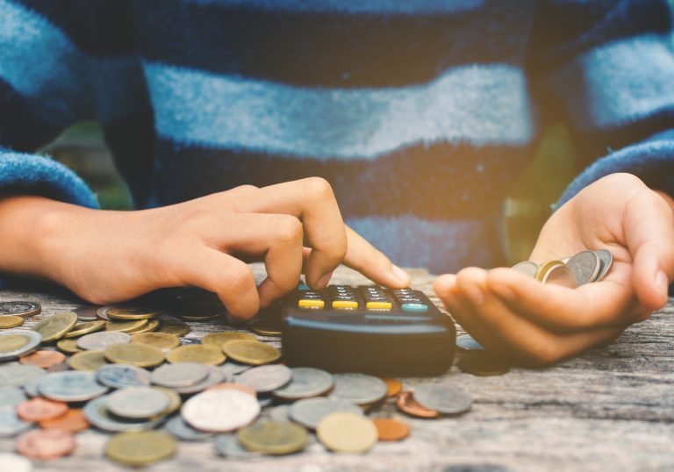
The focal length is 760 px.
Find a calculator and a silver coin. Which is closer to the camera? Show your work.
Calculator: at (367, 330), depth ≈ 28.0 cm
Silver coin: at (112, 422), depth ≈ 23.5 cm
Depths: 23.5 < 28.0
Closer to the camera: silver coin
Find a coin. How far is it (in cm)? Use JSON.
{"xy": [220, 411], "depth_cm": 24.2}
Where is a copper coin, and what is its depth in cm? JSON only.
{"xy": [46, 444], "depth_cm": 22.1}
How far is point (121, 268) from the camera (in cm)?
36.1
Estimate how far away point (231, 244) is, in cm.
34.8
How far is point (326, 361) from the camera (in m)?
0.283
